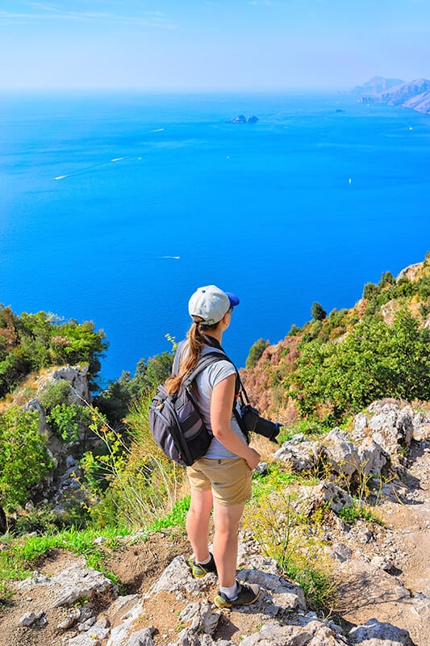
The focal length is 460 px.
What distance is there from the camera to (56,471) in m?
14.8

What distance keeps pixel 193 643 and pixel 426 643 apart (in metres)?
1.50

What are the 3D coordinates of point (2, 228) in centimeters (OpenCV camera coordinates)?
(-3225, -1429, 7062)

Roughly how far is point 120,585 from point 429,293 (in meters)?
22.4

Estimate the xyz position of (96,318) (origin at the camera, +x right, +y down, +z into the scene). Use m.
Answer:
(-12.97, -0.49, 50.81)

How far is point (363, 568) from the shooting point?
3.60 metres

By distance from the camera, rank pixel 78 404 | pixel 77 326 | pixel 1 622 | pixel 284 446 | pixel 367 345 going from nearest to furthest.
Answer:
pixel 1 622 → pixel 284 446 → pixel 367 345 → pixel 78 404 → pixel 77 326

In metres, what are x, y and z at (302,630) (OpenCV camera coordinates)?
(0.45, 1.59, 2.40)

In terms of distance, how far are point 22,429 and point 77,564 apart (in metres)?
8.31

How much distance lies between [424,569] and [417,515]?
2.46 ft

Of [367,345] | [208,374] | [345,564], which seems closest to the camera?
[208,374]

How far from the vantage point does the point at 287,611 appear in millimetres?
2596

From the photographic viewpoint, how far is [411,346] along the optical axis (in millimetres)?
9453

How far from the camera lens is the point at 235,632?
245cm

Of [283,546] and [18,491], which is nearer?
[283,546]

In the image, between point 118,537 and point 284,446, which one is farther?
point 284,446

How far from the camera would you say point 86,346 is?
72.5ft

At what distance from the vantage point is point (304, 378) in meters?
10.6

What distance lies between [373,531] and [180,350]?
287 centimetres

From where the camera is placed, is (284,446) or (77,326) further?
(77,326)

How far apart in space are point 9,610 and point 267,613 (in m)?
1.62

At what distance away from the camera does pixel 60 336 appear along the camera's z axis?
22.2 meters

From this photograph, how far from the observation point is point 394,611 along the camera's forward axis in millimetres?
3041
